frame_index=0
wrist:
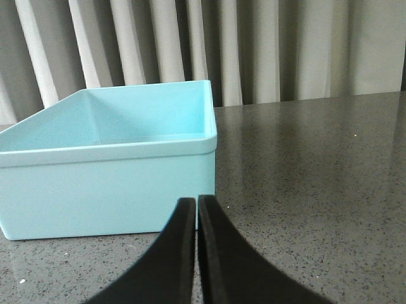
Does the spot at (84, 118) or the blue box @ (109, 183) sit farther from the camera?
the spot at (84, 118)

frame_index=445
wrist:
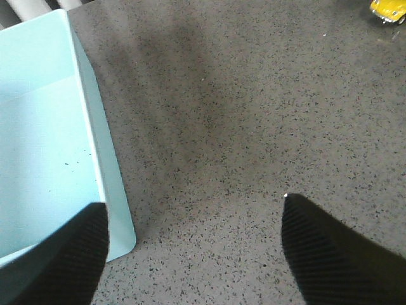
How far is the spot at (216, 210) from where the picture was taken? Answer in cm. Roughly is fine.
approximately 33 cm

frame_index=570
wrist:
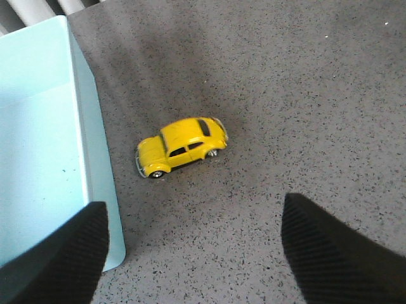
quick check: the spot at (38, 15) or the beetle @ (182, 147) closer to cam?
the beetle @ (182, 147)

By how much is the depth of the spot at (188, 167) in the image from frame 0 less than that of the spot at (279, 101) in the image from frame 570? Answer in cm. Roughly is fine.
12 cm

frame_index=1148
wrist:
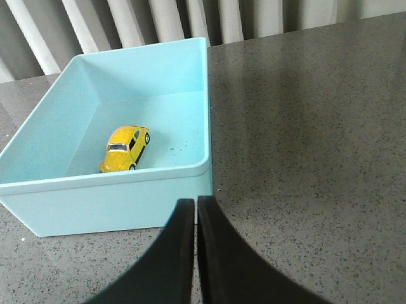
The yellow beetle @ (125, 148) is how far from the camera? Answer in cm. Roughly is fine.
approximately 43 cm

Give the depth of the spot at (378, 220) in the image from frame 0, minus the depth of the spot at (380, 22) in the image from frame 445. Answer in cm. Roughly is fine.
-13 cm

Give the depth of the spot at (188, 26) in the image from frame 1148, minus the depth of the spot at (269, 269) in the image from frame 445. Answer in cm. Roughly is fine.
45 cm

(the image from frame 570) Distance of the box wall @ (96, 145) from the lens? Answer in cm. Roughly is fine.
approximately 34 cm

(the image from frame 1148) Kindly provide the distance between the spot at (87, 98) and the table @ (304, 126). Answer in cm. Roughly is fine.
approximately 38 cm

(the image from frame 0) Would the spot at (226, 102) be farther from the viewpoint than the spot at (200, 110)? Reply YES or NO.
YES

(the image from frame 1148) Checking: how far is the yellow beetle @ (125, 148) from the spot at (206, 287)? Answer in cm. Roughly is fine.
approximately 37 cm

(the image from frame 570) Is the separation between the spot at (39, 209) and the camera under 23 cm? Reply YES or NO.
NO

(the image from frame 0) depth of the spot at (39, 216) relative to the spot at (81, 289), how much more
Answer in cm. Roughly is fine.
approximately 5 cm

